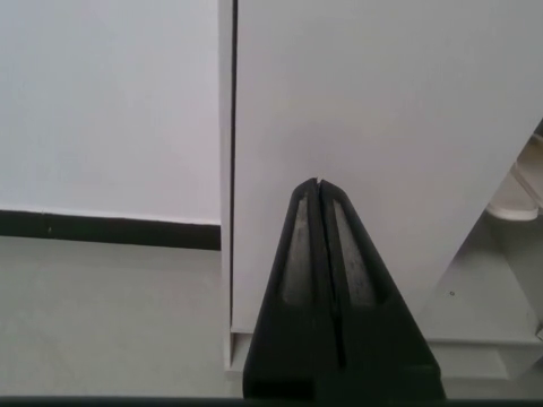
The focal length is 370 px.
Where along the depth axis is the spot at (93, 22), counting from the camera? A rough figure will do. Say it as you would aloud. forty-nine centimetres
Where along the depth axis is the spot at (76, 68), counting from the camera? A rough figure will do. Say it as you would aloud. fifty-three centimetres
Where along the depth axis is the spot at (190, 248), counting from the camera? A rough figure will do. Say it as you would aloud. seventy-five centimetres
